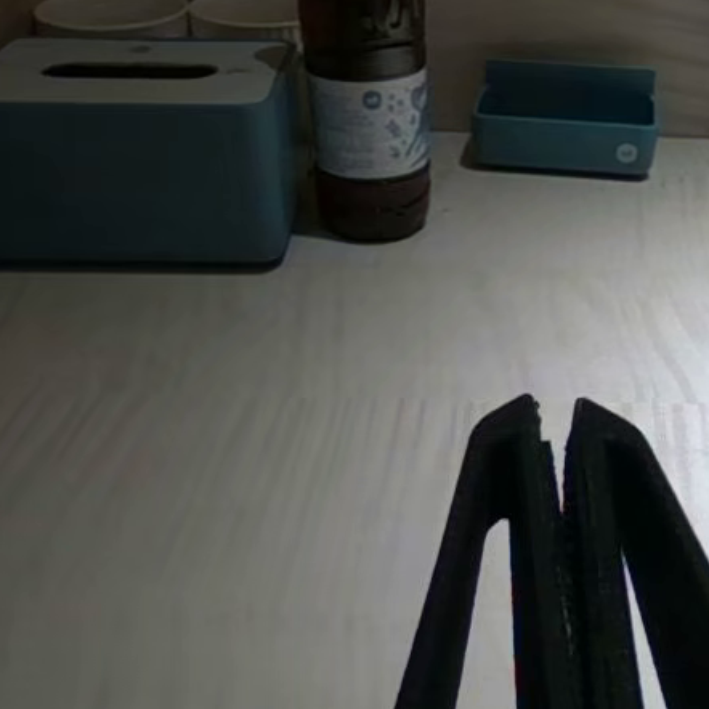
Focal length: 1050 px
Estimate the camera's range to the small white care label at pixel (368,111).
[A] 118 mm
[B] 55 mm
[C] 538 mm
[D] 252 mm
[C]
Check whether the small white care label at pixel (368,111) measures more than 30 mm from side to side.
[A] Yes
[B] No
[A]
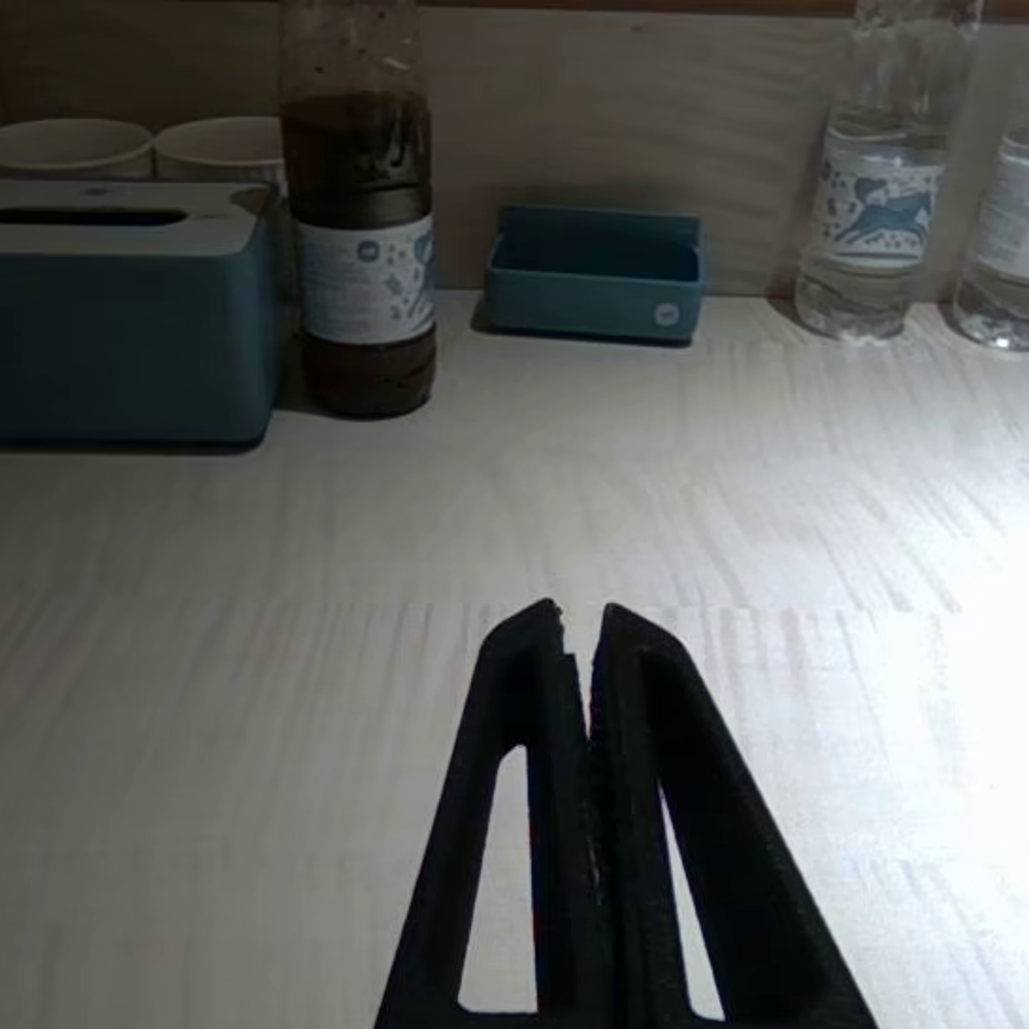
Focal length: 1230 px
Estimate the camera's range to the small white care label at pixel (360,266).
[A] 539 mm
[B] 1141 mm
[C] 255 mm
[A]
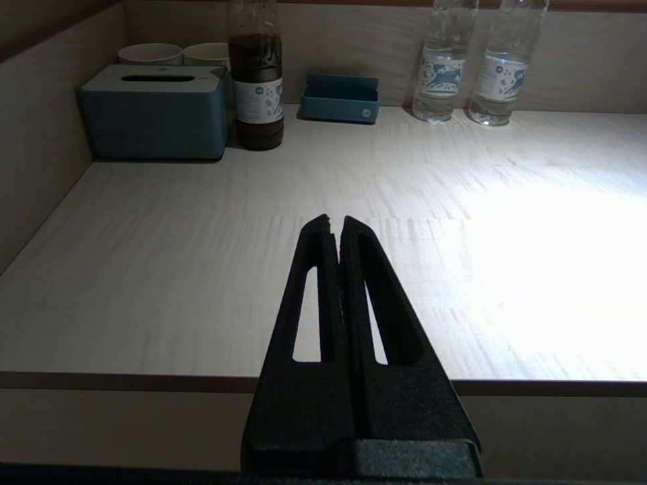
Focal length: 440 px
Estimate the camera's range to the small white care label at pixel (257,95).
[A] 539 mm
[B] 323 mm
[A]
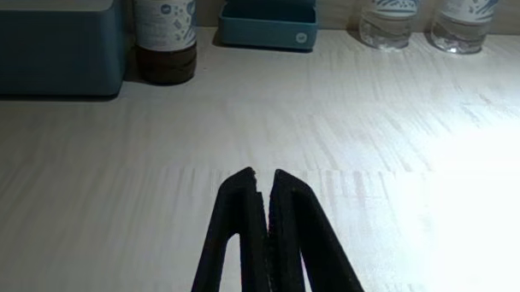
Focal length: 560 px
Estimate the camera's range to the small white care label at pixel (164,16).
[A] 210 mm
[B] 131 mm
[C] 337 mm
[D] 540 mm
[D]
